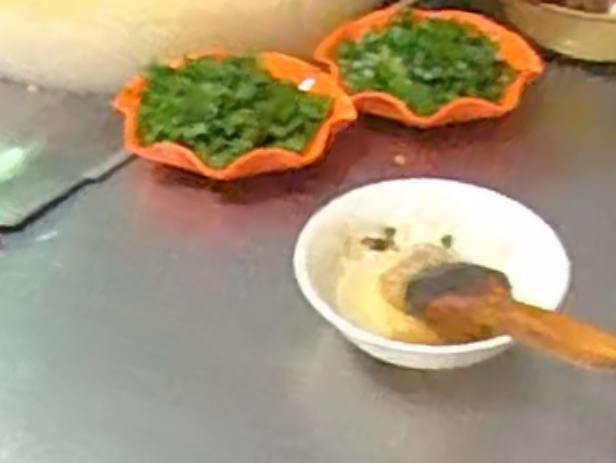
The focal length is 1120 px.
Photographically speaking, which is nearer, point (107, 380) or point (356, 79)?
point (107, 380)

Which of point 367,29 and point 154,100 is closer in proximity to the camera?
point 154,100

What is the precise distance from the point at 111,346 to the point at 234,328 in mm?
70

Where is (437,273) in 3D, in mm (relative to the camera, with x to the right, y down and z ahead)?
(73, 24, 633)

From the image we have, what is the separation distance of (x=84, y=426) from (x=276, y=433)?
0.334 ft

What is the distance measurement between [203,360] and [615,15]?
1.439 feet

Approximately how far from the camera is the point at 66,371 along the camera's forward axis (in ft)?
2.036

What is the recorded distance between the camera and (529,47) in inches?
33.34

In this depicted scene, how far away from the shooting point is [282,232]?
70.6 centimetres

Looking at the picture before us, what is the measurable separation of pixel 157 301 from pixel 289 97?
20.1 cm

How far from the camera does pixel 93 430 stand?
23.09 inches

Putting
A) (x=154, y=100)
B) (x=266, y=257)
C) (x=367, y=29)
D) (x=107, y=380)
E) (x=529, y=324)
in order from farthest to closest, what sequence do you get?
(x=367, y=29)
(x=154, y=100)
(x=266, y=257)
(x=107, y=380)
(x=529, y=324)

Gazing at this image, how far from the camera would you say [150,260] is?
691mm

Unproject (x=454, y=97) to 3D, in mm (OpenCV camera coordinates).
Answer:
(104, -95, 803)

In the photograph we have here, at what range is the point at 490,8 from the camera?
0.871 meters

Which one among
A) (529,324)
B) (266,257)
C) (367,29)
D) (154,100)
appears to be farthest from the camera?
(367,29)

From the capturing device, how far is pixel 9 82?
2.887 ft

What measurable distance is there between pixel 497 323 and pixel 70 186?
32.2 centimetres

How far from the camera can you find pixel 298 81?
821 millimetres

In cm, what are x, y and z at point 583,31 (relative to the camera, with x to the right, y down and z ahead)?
(20.9, -15.2, 86.1)

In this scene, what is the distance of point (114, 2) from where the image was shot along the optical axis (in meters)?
0.913

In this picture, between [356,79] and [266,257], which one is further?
[356,79]

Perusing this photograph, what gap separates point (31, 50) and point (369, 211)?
1.176ft
